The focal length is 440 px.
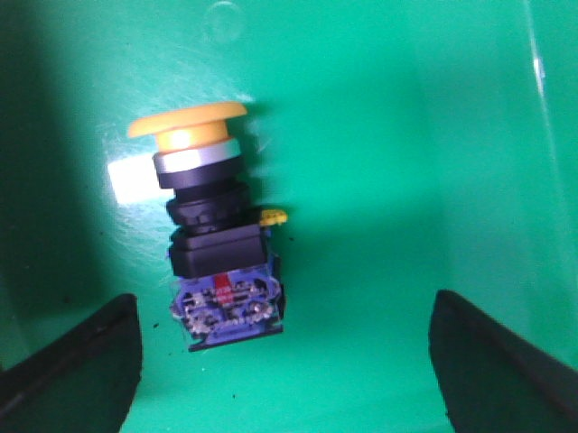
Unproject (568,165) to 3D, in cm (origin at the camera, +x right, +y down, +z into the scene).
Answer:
(10.6, -1.5, 16.9)

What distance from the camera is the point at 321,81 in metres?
0.169

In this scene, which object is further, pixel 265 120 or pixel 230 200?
pixel 265 120

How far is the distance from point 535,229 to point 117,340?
15.7cm

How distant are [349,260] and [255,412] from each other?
0.074 meters

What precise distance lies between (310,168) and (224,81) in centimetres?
4.6

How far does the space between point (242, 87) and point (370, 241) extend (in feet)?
0.256

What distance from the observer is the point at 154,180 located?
172mm

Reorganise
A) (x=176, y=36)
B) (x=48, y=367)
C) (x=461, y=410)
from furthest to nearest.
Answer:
(x=176, y=36), (x=461, y=410), (x=48, y=367)

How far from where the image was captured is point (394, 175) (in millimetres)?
173

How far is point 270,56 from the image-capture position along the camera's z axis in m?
0.169

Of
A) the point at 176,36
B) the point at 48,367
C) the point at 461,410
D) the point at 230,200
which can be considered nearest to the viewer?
the point at 48,367

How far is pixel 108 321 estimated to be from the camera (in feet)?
0.314

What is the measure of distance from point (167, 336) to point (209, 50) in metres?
0.113

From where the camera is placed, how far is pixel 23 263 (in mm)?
174

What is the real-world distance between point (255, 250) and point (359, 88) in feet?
0.245

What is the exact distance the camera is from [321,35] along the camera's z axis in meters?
0.168

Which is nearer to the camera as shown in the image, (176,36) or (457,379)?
(457,379)

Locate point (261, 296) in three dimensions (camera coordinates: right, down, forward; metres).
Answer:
(-0.008, 0.030, 0.148)

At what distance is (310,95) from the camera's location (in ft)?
0.557

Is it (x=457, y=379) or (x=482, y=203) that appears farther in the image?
(x=482, y=203)

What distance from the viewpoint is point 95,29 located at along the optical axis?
167mm

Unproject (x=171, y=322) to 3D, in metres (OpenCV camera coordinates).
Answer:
(-0.046, 0.047, 0.179)
